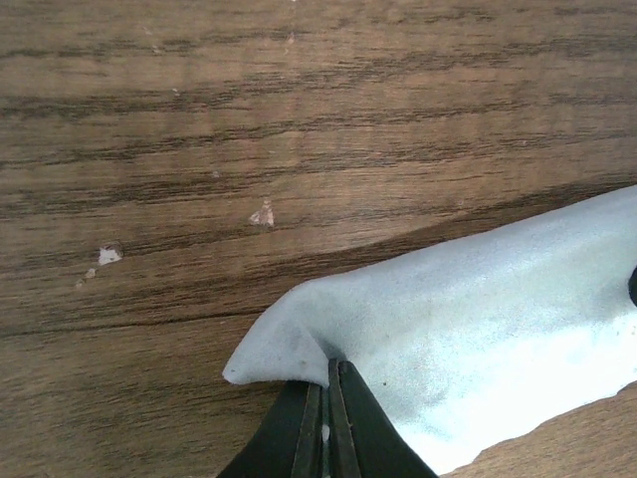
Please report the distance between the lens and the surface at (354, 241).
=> about 0.093 metres
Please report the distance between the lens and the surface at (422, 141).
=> about 0.093 metres
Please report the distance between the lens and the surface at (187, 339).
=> about 0.088 metres
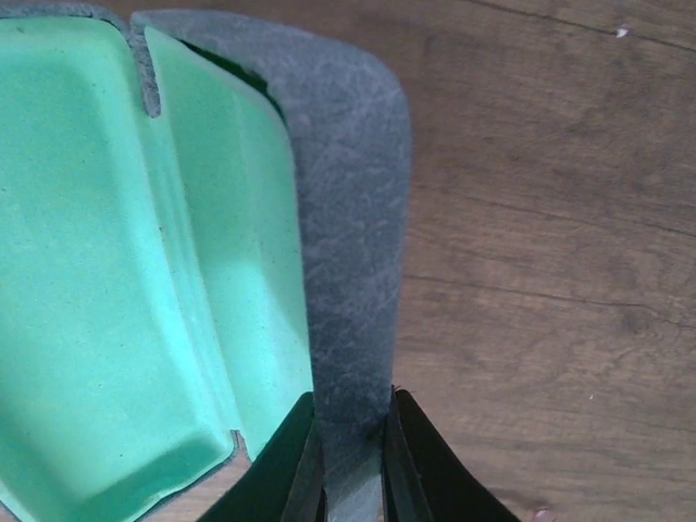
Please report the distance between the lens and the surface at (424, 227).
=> about 0.192 metres
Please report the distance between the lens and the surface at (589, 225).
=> about 0.207 metres
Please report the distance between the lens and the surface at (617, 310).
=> about 0.221 metres
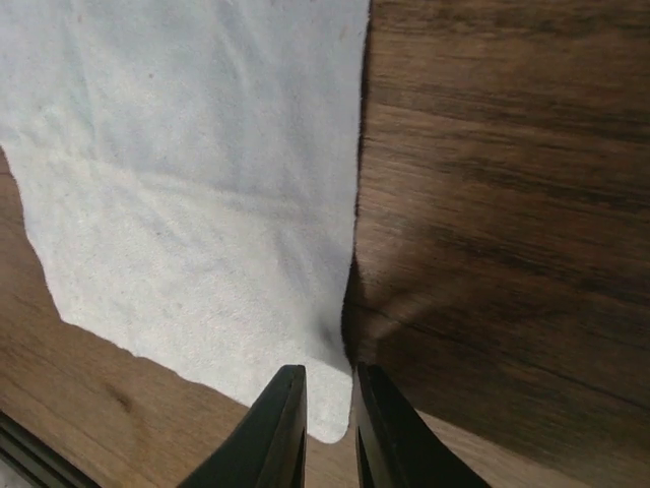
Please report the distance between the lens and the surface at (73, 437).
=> about 0.213 metres
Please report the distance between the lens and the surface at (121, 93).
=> about 0.106 metres
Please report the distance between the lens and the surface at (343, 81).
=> about 0.076 metres
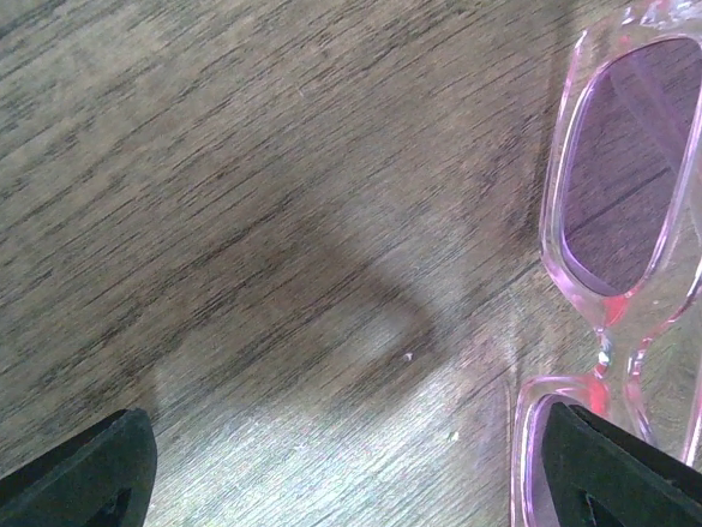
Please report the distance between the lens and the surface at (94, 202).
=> about 0.093 metres
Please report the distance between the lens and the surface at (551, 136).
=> about 0.119 metres
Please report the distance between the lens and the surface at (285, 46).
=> about 0.098 metres
